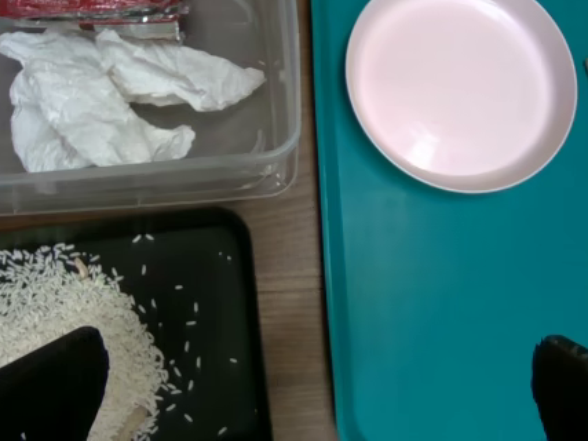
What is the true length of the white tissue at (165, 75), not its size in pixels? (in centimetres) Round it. ~10 centimetres
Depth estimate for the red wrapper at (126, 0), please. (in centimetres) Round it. ~30 centimetres
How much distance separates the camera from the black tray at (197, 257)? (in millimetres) ~323 millimetres
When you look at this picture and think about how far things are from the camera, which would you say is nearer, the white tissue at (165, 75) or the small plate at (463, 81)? the white tissue
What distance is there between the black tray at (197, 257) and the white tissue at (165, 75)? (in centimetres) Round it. ~13 centimetres
